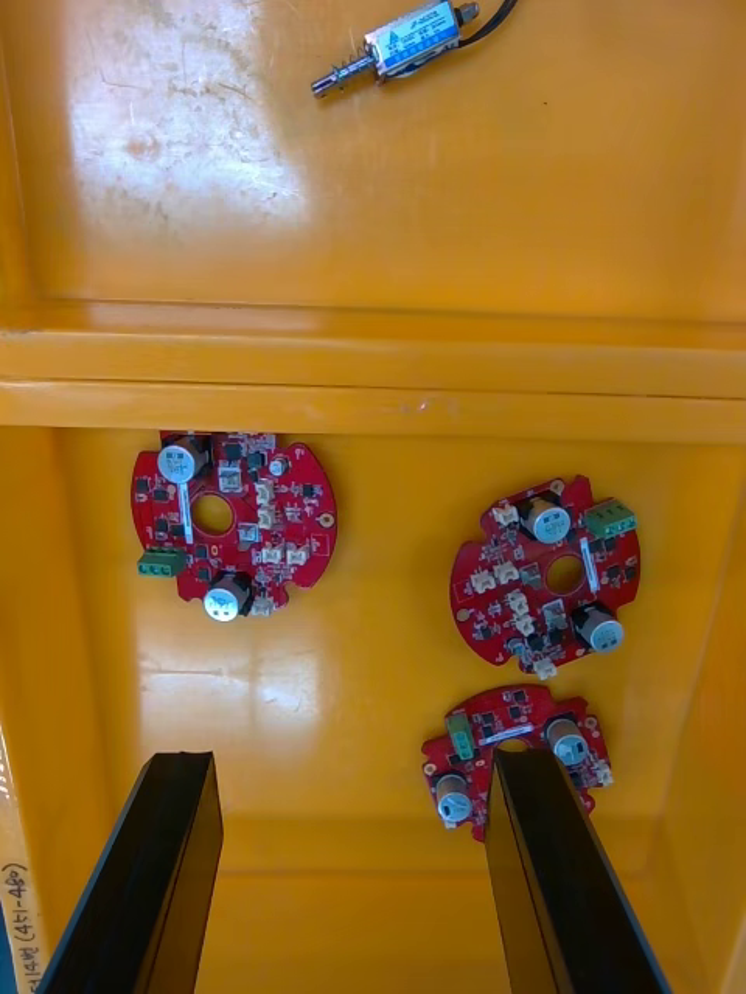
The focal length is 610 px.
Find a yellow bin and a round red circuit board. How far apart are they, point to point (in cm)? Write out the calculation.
Yellow bin: pixel (568, 236), depth: about 23.6 cm
Round red circuit board: pixel (504, 595), depth: about 26.9 cm
Gap in the image plane: about 14.6 cm
Depth gap = 26.9 - 23.6 = 3.3 cm
Total distance = sqrt(gap in the image plane^2 + depth gap^2) = sqrt(14.6^2 + 3.3^2) = 15.0 cm
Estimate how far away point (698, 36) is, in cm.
21.4
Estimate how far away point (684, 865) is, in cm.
31.1
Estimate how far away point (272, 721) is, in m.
0.308
